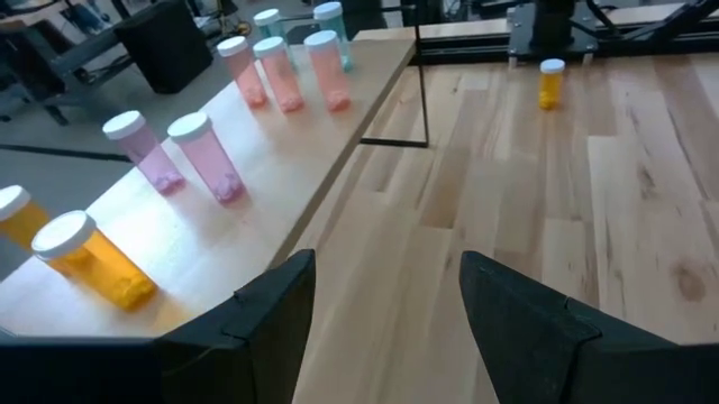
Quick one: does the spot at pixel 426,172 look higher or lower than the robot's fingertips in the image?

Higher

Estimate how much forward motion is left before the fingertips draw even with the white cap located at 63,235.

0.061 m

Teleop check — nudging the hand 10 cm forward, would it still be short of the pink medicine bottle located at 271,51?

Yep

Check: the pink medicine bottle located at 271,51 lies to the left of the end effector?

Yep

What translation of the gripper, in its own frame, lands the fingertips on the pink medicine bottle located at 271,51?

0.086 m to the left, 0.073 m up and 0.229 m forward

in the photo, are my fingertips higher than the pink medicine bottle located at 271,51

Nope

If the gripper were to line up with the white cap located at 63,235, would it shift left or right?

Left

